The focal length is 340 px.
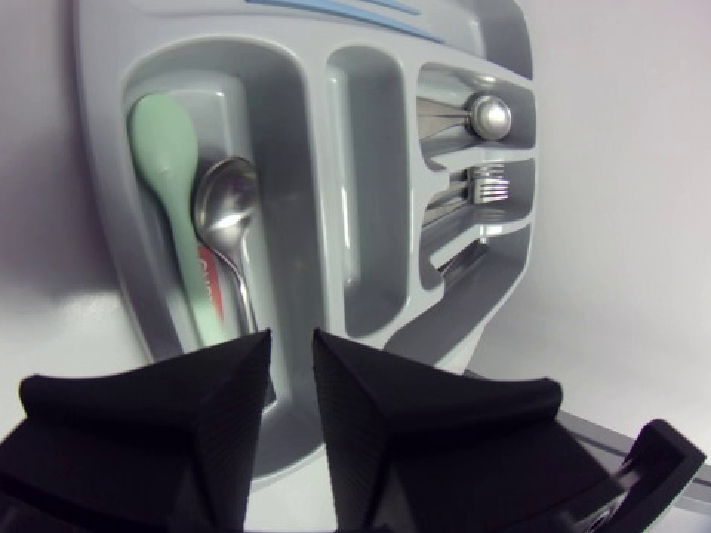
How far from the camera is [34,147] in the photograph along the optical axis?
0.065 metres

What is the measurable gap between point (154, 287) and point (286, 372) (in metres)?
0.101

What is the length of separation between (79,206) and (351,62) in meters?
0.120

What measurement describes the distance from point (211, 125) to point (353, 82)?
67mm

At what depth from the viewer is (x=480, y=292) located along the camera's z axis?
29.1cm

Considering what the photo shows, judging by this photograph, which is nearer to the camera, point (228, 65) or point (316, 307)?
point (228, 65)

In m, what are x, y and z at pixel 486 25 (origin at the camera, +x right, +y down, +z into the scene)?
(0.145, -0.234, 0.257)

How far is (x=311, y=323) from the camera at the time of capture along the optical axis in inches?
5.55

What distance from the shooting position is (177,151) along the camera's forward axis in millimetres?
94

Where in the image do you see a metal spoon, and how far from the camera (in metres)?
[224,200], 0.112 metres

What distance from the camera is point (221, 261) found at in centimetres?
12.4

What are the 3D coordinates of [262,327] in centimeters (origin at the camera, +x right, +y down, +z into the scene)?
(-4.3, 2.9, 15.2)

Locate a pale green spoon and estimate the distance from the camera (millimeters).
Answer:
[165,148], 91 millimeters

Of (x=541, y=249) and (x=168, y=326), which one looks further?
(x=541, y=249)

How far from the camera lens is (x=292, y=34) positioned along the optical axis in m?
0.087

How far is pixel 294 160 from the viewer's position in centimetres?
11.2

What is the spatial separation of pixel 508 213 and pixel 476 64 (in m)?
0.164

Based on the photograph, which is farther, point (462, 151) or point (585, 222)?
point (585, 222)

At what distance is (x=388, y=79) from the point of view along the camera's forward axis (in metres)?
0.127
